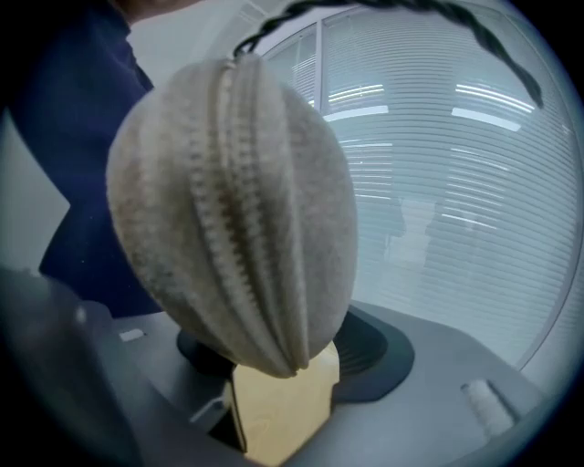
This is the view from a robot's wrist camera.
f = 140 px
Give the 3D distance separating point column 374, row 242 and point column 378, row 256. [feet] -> 0.5
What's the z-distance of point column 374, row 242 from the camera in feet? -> 4.3
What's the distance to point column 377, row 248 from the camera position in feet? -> 4.2
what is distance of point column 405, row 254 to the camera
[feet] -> 3.6
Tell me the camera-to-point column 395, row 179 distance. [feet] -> 3.7
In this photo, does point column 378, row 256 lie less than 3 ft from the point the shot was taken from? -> No
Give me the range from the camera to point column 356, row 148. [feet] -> 4.6
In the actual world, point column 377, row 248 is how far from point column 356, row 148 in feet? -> 3.9
